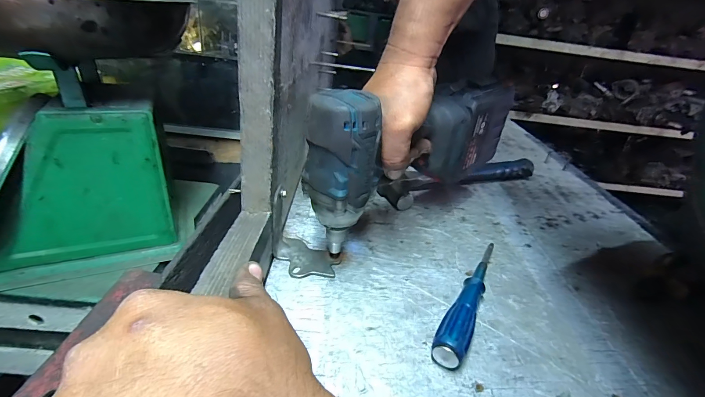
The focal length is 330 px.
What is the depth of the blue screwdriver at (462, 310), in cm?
33.9
